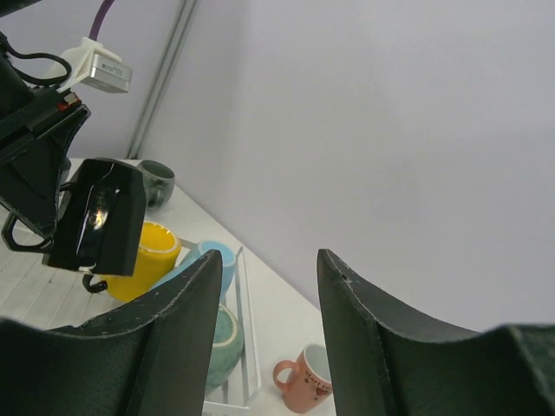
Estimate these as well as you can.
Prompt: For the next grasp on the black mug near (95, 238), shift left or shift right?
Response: left

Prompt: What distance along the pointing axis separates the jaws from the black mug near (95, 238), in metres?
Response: 0.099

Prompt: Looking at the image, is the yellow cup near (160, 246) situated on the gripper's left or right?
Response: left

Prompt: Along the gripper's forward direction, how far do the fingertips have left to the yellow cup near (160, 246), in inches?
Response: 6.8

